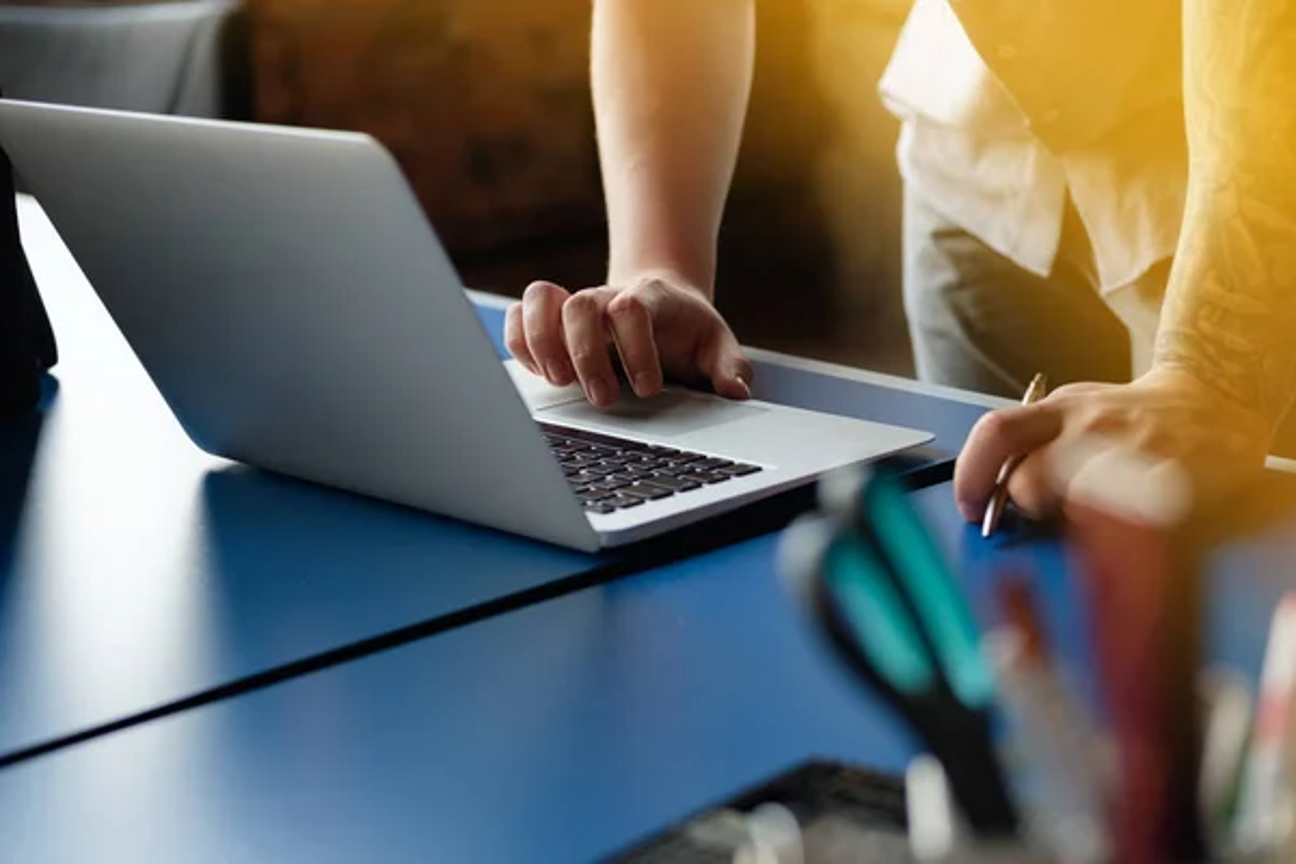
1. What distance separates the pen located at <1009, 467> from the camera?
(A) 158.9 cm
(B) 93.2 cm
(A)
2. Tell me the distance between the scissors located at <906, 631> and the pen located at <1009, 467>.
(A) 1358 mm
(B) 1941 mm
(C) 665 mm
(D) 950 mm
(C)
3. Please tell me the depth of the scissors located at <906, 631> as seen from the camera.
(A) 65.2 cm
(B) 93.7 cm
(B)
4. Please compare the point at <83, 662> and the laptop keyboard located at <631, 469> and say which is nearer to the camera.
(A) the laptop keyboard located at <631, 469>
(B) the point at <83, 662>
(B)
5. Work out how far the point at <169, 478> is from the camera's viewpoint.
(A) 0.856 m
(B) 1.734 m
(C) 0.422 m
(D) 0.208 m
(B)
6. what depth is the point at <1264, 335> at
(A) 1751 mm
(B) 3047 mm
(A)
